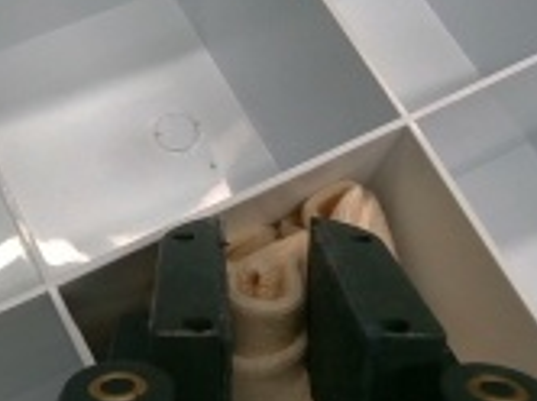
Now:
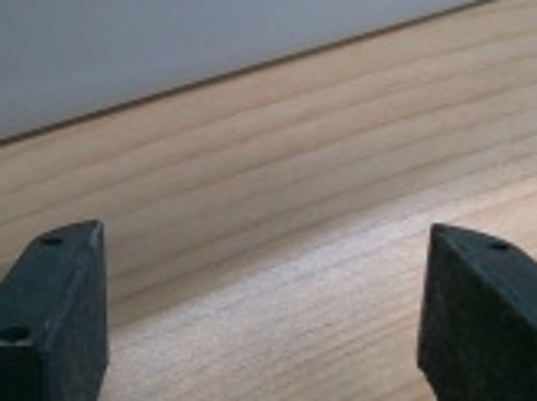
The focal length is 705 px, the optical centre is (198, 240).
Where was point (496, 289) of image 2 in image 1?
on the gripper
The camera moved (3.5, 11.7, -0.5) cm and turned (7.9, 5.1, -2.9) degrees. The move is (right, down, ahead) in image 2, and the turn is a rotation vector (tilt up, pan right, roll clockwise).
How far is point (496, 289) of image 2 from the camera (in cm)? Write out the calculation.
Same point in image 1: it moves with the camera, so can't triangulate
Estimated depth ≈ 8.0 cm
